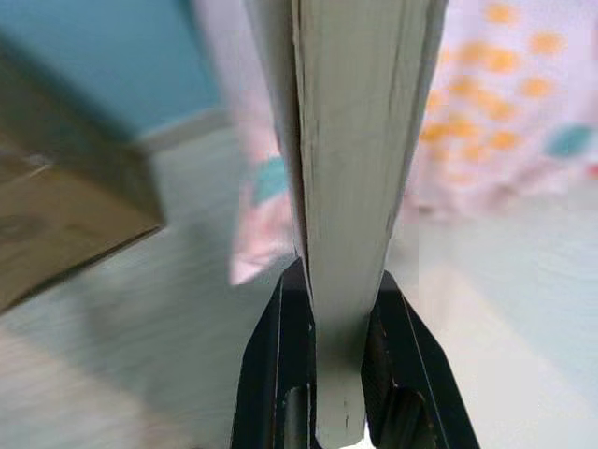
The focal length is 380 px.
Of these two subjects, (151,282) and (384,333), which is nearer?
(384,333)

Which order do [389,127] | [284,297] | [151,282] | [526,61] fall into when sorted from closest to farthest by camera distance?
[389,127]
[284,297]
[526,61]
[151,282]

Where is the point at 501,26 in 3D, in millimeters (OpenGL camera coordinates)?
(116, 110, -217)

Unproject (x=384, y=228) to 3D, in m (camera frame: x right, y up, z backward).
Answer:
(0.014, -0.002, -0.063)

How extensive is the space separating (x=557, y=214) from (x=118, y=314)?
0.81 meters

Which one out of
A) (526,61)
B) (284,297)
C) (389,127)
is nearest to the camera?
(389,127)

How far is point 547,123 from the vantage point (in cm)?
26.2

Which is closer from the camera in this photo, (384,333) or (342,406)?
(384,333)

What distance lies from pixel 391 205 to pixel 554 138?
0.28 metres

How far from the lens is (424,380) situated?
6.5 cm

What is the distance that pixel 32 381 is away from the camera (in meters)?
0.79

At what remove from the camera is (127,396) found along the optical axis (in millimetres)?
775

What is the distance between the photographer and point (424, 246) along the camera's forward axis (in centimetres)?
27.7

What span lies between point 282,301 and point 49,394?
0.95 m

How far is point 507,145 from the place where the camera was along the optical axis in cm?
27.0

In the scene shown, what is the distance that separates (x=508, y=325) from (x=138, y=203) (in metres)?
0.76

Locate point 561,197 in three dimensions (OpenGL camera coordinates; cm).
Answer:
(19.0, 1.5, -27.4)

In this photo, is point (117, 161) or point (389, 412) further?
point (117, 161)

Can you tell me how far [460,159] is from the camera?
10.75 inches

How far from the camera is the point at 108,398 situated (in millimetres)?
776

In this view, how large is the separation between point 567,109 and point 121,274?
0.82m

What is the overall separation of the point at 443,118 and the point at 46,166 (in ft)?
1.88

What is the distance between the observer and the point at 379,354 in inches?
2.80
